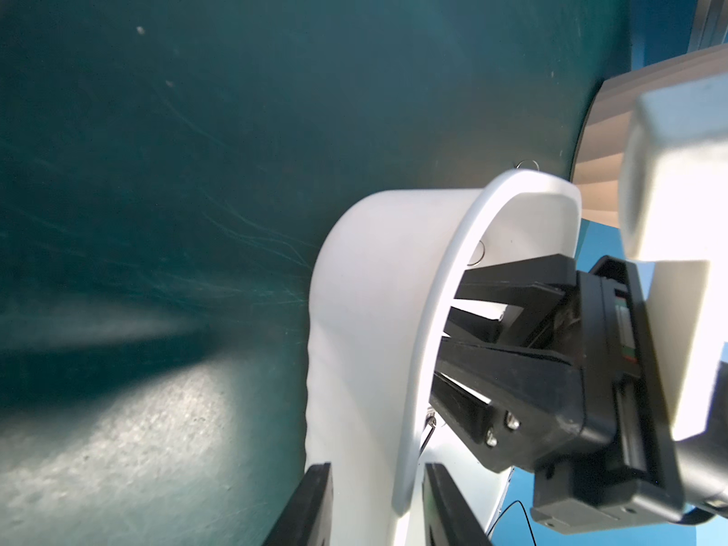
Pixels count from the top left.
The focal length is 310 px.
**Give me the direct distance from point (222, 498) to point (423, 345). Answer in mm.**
Between point (222, 498) and point (423, 345), the distance is 109 mm.

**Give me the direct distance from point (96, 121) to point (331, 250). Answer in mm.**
Between point (96, 121) and point (331, 250), the distance is 69 mm.

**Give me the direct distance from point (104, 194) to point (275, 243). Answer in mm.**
Between point (104, 194) and point (275, 243), the distance is 46 mm.

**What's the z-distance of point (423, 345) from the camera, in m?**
In this image, the depth of point (423, 345) is roughly 0.074 m.

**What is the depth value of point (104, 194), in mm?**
The distance between the lens and point (104, 194) is 76 mm.

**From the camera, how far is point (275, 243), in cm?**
The distance between the lens and point (275, 243) is 11.0 cm.

